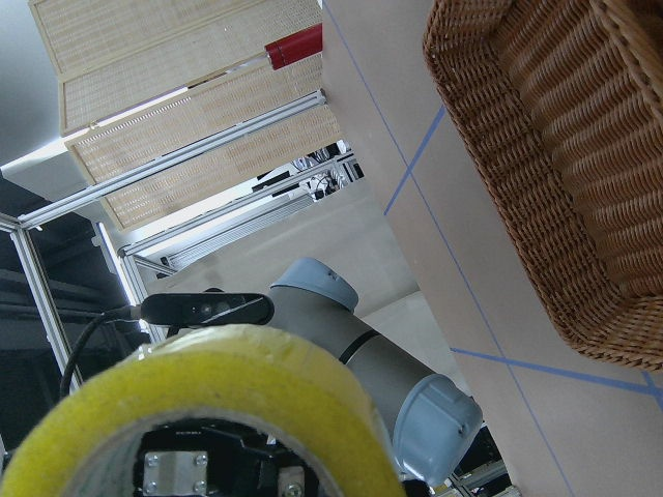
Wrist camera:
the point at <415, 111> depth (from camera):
77 centimetres
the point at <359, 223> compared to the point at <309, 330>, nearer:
The point at <309, 330>
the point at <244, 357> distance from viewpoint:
11 centimetres
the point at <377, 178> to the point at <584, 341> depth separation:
79 centimetres
